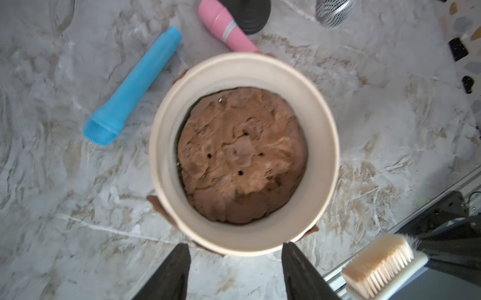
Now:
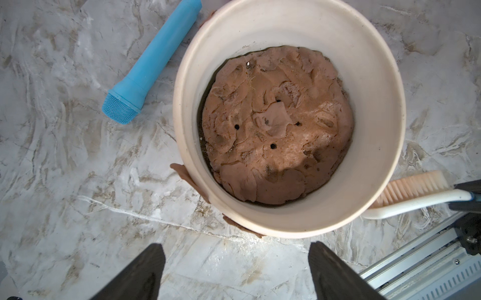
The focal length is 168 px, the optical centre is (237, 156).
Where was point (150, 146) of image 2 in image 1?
[130, 165]
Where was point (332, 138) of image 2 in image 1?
[290, 166]
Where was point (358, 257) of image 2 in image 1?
[321, 262]
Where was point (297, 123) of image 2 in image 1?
[261, 154]
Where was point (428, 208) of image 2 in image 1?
[378, 218]
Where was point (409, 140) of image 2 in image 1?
[363, 160]
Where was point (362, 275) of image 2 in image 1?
[325, 278]
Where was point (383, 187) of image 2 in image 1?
[323, 209]
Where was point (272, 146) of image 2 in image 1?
[239, 173]
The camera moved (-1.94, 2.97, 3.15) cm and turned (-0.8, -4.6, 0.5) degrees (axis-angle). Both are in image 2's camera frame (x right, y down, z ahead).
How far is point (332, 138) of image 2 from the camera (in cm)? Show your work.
Same point in image 1: (290, 166)
Lens distortion: small
Corrected for the turn = (290, 166) rotated by (0.8, 4.6, -0.5) degrees = (305, 163)
Parallax in x = 305 - 332 = -27 px
Pixels from centre = 305 - 237 = 68 px
Depth = (focal length * move right - pixels from centre * move ahead) / parallax = (168 * (-1.94) - 68 * 3.15) / (-27) = (-325.92 - 214.2) / (-27) = -540.12 / (-27) = 20.0 cm
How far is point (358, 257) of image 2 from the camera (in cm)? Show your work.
Same point in image 1: (321, 262)
Lens distortion: small, but non-square pixels can throw off triangulation
Depth ~ 33.1 cm
